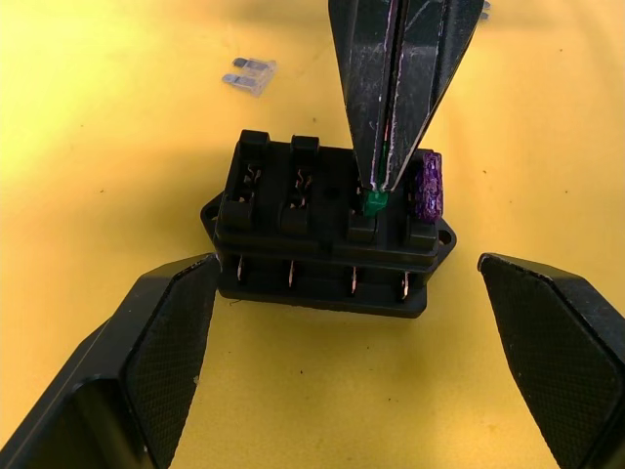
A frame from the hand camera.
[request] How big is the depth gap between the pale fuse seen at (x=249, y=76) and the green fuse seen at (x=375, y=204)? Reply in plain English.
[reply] The front-to-back separation from the green fuse seen at (x=375, y=204) back to the pale fuse seen at (x=249, y=76) is 71 millimeters.
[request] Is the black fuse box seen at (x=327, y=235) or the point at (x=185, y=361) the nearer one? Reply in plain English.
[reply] Comparing how far the black fuse box seen at (x=327, y=235) and the point at (x=185, y=361) are from the camera, the nearer is the point at (x=185, y=361).
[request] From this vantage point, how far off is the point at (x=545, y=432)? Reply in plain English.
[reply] The picture puts the point at (x=545, y=432) at a depth of 74 millimeters.
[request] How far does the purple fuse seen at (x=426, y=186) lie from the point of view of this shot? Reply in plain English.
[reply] The range from the camera to the purple fuse seen at (x=426, y=186) is 98 millimeters.
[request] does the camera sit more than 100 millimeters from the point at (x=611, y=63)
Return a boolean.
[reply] True
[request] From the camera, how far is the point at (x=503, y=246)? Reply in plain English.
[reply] The distance between the lens and the point at (x=503, y=246) is 133 millimeters.
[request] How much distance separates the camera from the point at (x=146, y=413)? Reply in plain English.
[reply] Looking through the camera, the point at (x=146, y=413) is about 62 millimeters away.
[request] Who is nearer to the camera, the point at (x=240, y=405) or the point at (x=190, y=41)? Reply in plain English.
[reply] In the depth comparison of the point at (x=240, y=405) and the point at (x=190, y=41), the closer one is the point at (x=240, y=405).
